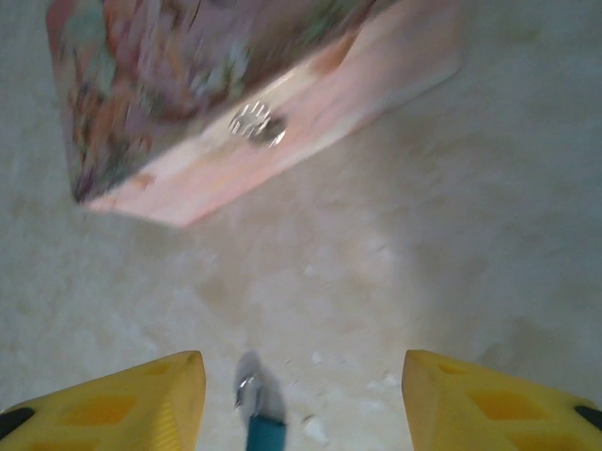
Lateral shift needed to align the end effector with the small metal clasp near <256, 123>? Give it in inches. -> 0.9in to the left.
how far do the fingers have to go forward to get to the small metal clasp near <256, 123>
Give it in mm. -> Roughly 132mm.
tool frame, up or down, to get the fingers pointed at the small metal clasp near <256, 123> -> Up.
